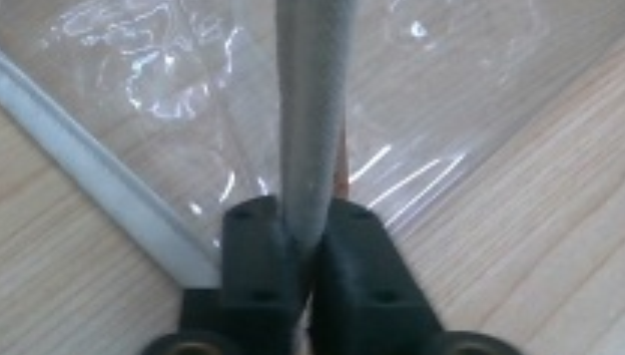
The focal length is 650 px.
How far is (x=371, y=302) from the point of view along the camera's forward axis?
8.0 centimetres

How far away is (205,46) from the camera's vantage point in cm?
17.1

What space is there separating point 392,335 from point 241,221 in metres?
0.032

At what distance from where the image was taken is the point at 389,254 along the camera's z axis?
9.2cm

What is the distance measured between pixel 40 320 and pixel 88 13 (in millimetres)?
88

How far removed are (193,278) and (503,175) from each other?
0.238 ft

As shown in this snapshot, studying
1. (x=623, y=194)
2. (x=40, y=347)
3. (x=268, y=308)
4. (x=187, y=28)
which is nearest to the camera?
(x=268, y=308)

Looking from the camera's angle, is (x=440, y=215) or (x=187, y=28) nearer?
(x=440, y=215)

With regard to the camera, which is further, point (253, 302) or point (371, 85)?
point (371, 85)

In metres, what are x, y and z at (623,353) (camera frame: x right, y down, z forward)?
(0.060, 0.035, 0.132)

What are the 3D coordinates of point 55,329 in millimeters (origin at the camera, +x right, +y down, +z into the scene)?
(-55, 32, 131)

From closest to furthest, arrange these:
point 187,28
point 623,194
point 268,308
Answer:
point 268,308 → point 623,194 → point 187,28

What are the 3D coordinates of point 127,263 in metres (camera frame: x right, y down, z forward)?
(-0.041, 0.019, 0.139)

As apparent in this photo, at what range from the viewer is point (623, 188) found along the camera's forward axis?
15.1cm

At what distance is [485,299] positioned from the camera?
0.450ft

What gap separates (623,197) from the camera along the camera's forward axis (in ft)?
0.492

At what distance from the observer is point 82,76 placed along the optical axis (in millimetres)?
166

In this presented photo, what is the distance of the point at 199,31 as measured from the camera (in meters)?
0.174

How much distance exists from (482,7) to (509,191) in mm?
54

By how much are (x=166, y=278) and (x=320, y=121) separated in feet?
0.238

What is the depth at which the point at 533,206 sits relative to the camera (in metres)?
0.148

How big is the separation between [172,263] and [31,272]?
0.105 feet
